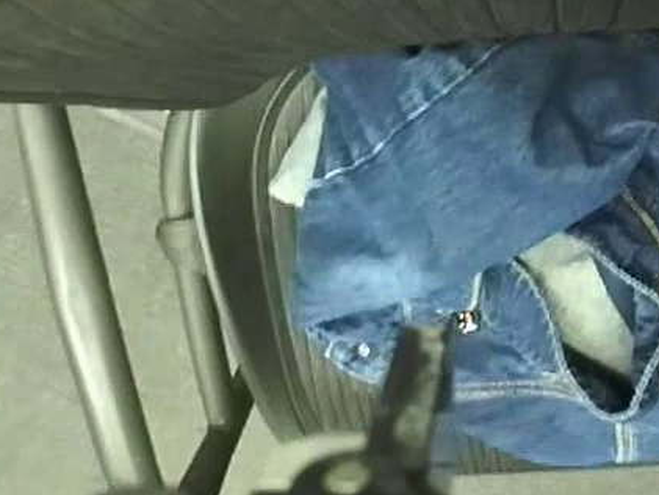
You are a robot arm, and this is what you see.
> Is the separation between the spot at (132, 263) and the camera under 90cm?
no
> How far off is the spot at (187, 68) from whoever took this picture, in centimetres?
36.0
> Estimate depth: the spot at (352, 11). Give it in centimetres.
30.7
> Estimate how far the spot at (379, 456) lies from the spot at (352, 11) in the physical scene. Give it in centimetres.
20.3
